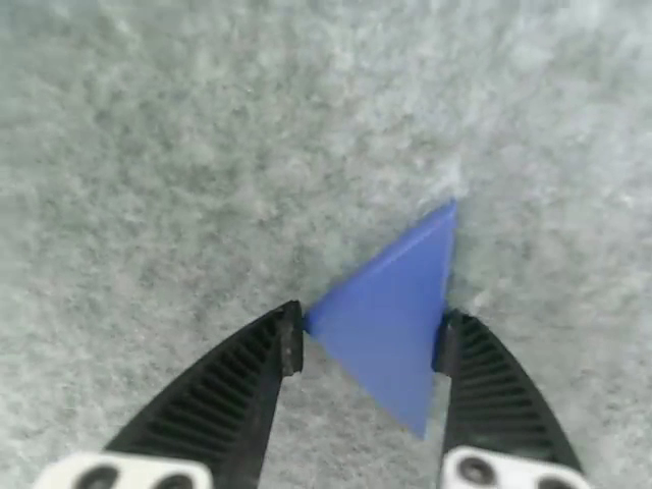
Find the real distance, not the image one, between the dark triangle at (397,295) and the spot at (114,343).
roughly 85 millimetres

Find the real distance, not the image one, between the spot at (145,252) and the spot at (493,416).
roughly 93 millimetres

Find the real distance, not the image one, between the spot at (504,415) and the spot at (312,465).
roughly 82 millimetres

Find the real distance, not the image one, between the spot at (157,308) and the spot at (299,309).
roughly 41 millimetres

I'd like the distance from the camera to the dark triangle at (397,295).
roughly 112 millimetres

